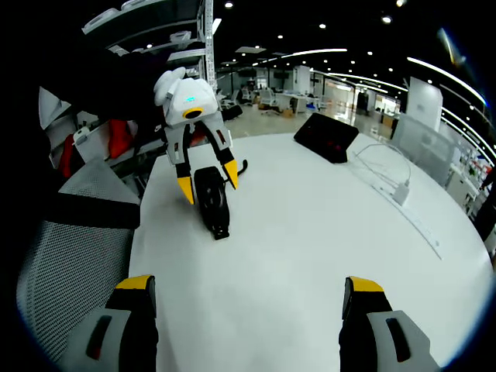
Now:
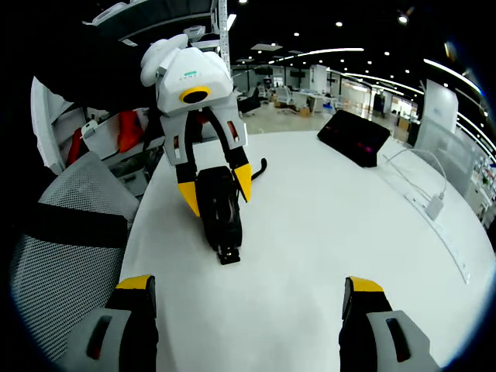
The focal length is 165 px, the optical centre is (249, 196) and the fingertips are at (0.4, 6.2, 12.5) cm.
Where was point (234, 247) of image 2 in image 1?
[224, 226]
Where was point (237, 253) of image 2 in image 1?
[227, 229]
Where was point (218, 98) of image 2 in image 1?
[208, 114]
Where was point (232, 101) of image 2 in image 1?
[218, 115]
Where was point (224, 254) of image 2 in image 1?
[217, 231]
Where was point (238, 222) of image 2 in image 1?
[226, 206]
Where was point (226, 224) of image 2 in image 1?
[217, 208]
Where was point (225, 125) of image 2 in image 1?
[215, 132]
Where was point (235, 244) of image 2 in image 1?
[225, 223]
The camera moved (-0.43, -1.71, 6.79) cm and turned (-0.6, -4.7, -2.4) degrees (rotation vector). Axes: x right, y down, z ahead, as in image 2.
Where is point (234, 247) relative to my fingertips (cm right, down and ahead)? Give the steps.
Match in image 1: (224, 226)
Lens distortion: small
Without the rotation = (224, 226) rotated by (0.6, 4.7, 2.4) degrees = (237, 223)
Parallax in y = 223 - 247 = -24 px
Pixels from centre = 223 - 196 = 27 px
Depth = (focal length · move down - pixels from centre · move ahead) / parallax = (165 · (-1.71) - 27 · 6.79) / (-24) = (-282.15 - 183.33) / (-24) = -465.48 / (-24) = 19.4 cm
Right of the camera ≈ -1.9 cm
Down from the camera ≈ 6.2 cm
From the fingertips = (right, down, depth) - fingertips = (-1.9, 6.2, 19.4) - (0.4, 6.2, 12.5) = (-2.3, 0.0, 6.9) cm
Between the fingers? no
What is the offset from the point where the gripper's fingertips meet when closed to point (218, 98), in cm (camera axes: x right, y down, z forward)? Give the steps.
Match in image 1: (208, 114)
Lens distortion: too large to triangulate
Depth by eye ≈ 14.5 cm
Right of the camera ≈ -3.2 cm
Down from the camera ≈ -10.1 cm
From the fingertips = (right, down, depth) - fingertips = (-3.2, -10.1, 14.5) - (0.4, 6.2, 12.5) = (-3.6, -16.3, 2.0) cm
Between the fingers? no
